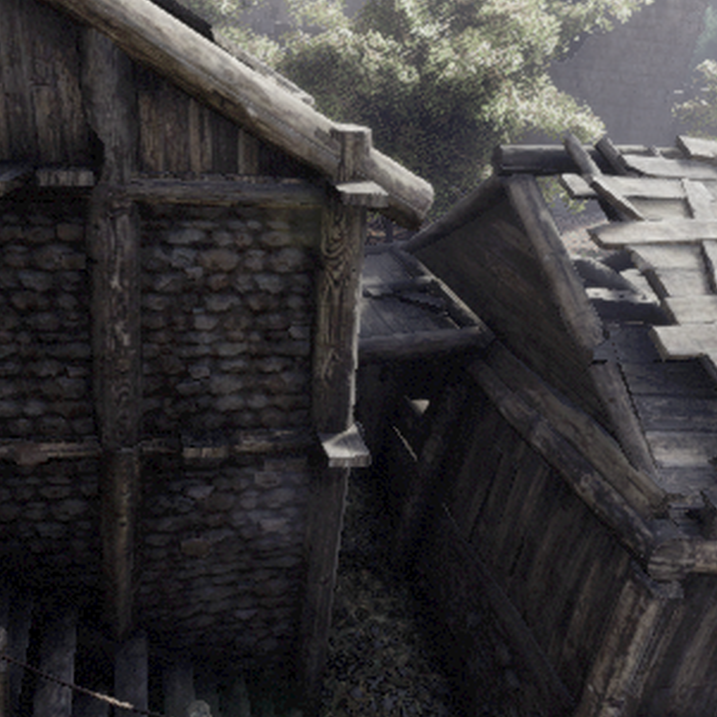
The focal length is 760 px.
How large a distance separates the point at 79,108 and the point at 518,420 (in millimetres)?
6944

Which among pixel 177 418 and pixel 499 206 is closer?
pixel 177 418

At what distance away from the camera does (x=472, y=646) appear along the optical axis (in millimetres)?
11593

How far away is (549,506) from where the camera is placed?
33.3ft

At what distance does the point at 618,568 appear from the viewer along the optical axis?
887 centimetres

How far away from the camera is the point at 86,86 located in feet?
22.2

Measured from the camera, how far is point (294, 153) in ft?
24.7

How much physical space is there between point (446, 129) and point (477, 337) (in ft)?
27.3

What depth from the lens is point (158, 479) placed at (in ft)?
28.4

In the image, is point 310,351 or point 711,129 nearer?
point 310,351

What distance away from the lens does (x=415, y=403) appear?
1424cm

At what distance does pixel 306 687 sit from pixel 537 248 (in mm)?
6801

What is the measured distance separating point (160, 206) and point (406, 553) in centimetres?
825

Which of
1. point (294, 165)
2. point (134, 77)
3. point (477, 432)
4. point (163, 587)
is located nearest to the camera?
point (134, 77)

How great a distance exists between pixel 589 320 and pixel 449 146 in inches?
350

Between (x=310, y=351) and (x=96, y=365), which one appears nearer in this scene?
(x=96, y=365)

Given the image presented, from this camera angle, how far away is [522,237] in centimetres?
1110

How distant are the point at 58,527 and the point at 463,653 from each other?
6.50 m

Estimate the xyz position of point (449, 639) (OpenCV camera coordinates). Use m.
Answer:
(1.36, 4.39, 12.24)

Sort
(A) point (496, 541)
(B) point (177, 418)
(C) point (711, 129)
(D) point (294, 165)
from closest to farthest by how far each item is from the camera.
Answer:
(D) point (294, 165) → (B) point (177, 418) → (A) point (496, 541) → (C) point (711, 129)

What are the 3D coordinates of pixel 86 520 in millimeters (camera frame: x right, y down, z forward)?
(-3158, 1859, 8583)

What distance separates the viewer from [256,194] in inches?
300

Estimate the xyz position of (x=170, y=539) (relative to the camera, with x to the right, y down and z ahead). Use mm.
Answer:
(-2284, 2157, 9009)
